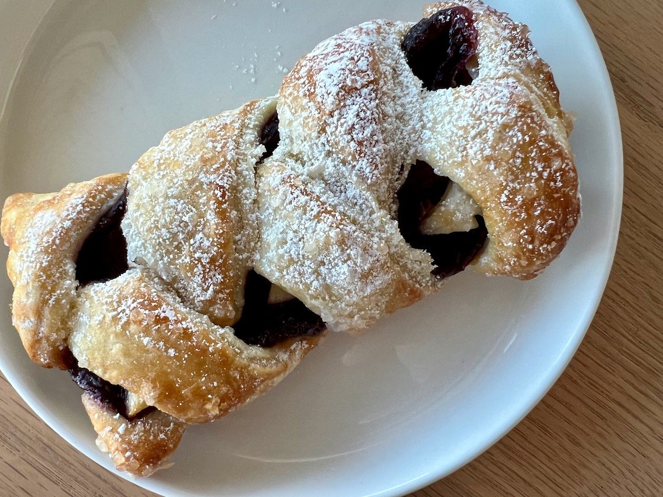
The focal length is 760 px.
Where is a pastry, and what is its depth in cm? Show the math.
Location: (293, 223)
Edge pixels: (34, 359), (552, 86)
Size in the image = √((552 − 34)² + (359 − 86)²) = 586 px
True size ≈ 14.8 cm
Depth = focal length × true size ÷ size in the image = 760 × 14.8 ÷ 586 = 19.2 cm
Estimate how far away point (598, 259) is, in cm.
21.9
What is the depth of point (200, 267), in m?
0.189
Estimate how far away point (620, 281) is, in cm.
23.8
